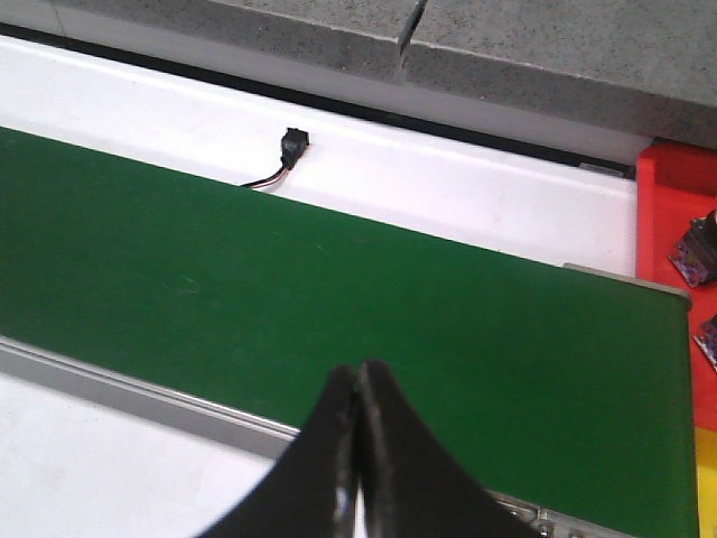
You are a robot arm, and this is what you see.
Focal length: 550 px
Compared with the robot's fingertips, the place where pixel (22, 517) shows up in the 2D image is lower.
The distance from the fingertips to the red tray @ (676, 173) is 44.8 centimeters.
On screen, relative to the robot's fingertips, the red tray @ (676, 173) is higher.
